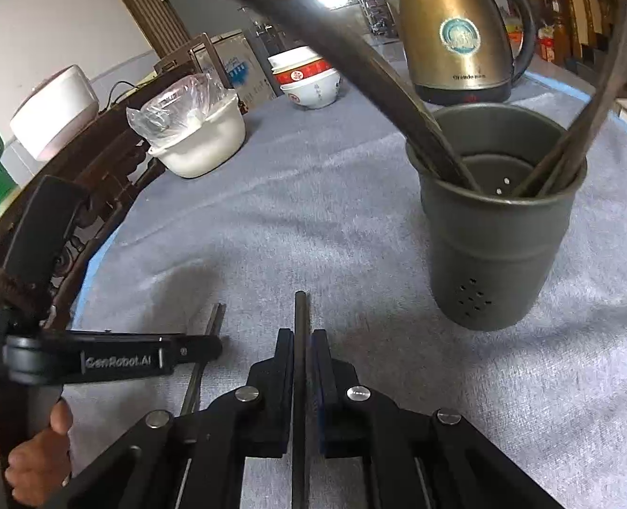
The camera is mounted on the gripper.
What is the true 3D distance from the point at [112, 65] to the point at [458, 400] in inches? 93.2
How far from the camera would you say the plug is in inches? no plug visible
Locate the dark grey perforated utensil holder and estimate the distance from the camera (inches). [498, 234], 3.5 inches
